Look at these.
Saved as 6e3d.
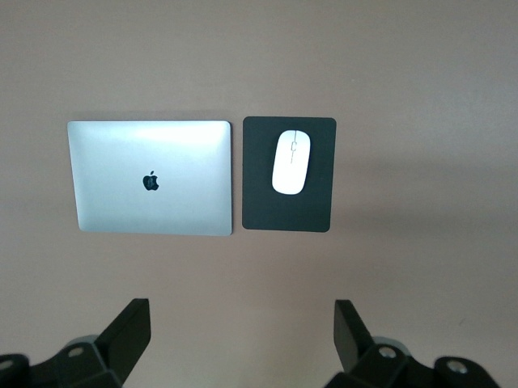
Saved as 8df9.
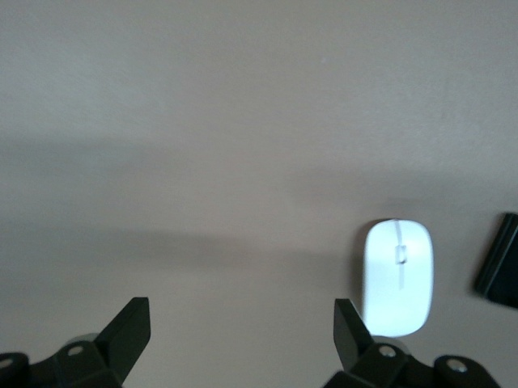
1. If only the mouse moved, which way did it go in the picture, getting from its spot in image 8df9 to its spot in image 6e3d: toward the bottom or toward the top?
Toward the top
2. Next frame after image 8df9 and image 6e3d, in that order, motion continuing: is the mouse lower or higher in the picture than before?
Higher
